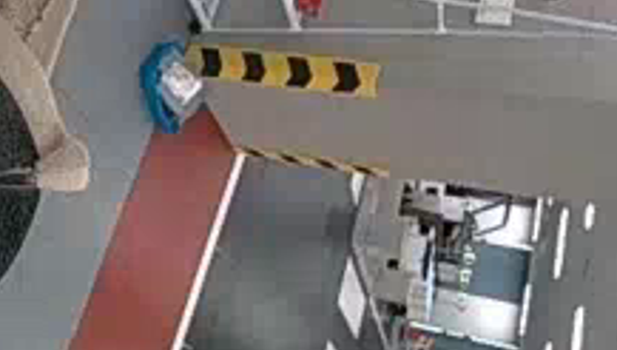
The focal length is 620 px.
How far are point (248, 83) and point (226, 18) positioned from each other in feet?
0.975

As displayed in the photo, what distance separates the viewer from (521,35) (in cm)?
212.9

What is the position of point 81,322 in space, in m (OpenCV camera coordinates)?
(-0.802, 0.521, 2.099)

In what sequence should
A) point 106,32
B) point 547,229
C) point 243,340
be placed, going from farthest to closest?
point 547,229 → point 243,340 → point 106,32

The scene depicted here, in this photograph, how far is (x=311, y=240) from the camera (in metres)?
5.096

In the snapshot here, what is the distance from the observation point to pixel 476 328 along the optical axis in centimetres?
1452.2

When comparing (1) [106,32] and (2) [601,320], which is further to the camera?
(2) [601,320]

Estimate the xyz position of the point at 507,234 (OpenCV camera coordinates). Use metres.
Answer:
(4.360, 1.324, 14.181)

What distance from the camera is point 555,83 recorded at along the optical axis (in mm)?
2144

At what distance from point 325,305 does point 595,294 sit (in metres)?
3.526

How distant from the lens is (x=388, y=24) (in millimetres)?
2391

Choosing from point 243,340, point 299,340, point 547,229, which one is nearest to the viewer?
point 243,340

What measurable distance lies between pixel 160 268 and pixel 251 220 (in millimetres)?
1068

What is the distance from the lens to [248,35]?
2477 mm

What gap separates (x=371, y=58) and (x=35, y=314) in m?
1.471

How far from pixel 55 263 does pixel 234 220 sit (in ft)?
5.067

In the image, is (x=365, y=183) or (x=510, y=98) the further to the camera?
(x=365, y=183)

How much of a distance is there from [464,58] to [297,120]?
2.537 feet

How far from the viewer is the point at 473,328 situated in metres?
14.535

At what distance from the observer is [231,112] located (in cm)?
279.8

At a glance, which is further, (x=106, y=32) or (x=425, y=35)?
(x=425, y=35)

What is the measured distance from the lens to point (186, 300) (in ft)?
9.647

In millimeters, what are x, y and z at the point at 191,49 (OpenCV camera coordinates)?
(-482, -514, 2501)
